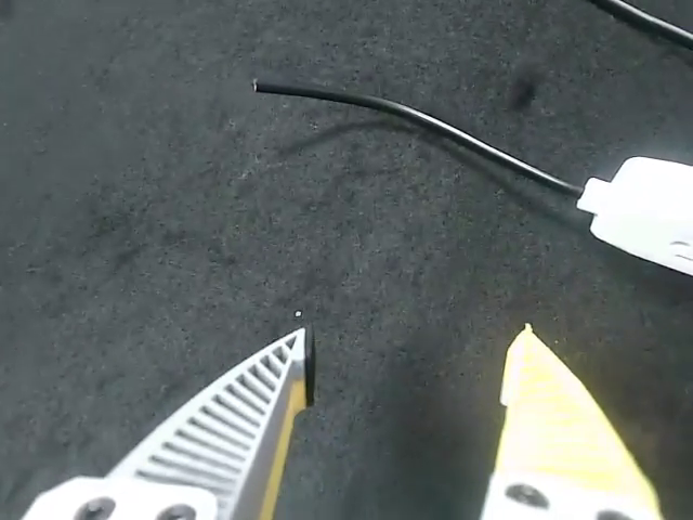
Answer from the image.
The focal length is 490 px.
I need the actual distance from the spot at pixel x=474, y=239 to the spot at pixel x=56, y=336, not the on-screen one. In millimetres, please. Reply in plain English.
approx 159mm
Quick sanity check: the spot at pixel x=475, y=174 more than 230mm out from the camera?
No
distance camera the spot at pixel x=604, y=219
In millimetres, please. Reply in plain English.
Roughly 161mm from the viewpoint.
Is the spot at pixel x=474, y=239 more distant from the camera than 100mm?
Yes
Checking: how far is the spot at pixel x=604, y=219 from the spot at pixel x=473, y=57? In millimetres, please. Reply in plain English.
87mm or so.
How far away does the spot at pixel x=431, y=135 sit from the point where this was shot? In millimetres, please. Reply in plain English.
The spot at pixel x=431, y=135 sits about 194mm away.
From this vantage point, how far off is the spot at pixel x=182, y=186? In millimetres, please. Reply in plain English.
Maybe 201mm.
